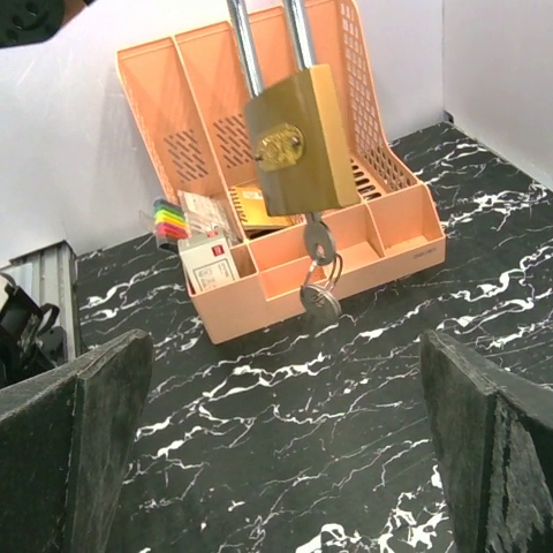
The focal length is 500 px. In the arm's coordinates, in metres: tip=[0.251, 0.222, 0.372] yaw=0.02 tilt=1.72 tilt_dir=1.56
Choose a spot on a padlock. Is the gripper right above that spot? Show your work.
Padlock: pixel (293, 115)
Where the gripper would land: below the picture
Offset right in the picture ≈ 0.010 m
Offset up in the picture ≈ 0.060 m
Picture right, in the arm's axes = (cos(yaw), sin(yaw)) = (cos(0.02), sin(0.02)) = (1.000, 0.020)
Picture up, in the arm's axes = (-sin(yaw), cos(yaw)) = (-0.020, 1.000)
Move = offset right * picture right + offset up * picture up = 0.010 * (1.000, 0.020) + 0.060 * (-0.020, 1.000) = (0.009, 0.060) m
New position = tip + move = (0.251, 0.222) + (0.009, 0.060) = (0.260, 0.282) m
Distance to move = sqrt(0.009^2 + 0.060^2) = 0.061 m
Lined up (within 0.02 m)? 0.061 >= 0.02, so no
